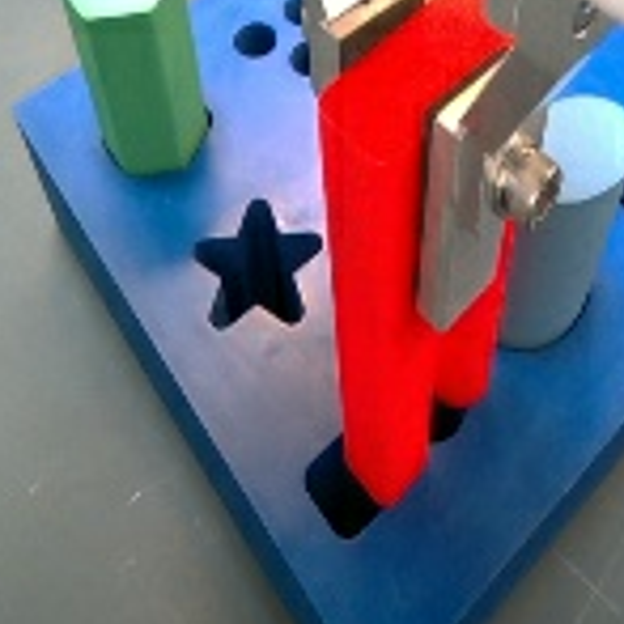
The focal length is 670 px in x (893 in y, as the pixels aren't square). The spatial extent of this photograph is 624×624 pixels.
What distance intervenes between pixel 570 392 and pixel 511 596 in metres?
0.061

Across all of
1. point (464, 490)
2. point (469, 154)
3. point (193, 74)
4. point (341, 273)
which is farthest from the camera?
point (193, 74)

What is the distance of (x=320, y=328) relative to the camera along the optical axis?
22.5 centimetres

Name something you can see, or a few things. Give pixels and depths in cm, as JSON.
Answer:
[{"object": "blue board", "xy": [265, 426], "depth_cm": 20.9}]

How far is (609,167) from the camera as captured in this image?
18.3 cm

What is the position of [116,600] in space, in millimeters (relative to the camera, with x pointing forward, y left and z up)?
(236, 69, -77)

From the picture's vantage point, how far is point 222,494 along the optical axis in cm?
24.2

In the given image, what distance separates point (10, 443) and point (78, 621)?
0.066m

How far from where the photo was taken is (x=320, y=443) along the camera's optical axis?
205mm

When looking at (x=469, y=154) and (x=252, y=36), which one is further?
(x=252, y=36)

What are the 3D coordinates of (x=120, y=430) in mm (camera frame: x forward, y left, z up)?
(268, 75, -36)

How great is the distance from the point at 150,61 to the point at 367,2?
0.376 ft

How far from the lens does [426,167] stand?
13.2 centimetres

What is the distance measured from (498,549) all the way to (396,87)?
0.347 feet

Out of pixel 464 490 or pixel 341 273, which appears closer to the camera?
pixel 341 273

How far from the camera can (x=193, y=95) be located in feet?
0.844

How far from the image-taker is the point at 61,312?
0.974 feet

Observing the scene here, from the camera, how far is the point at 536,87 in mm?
110
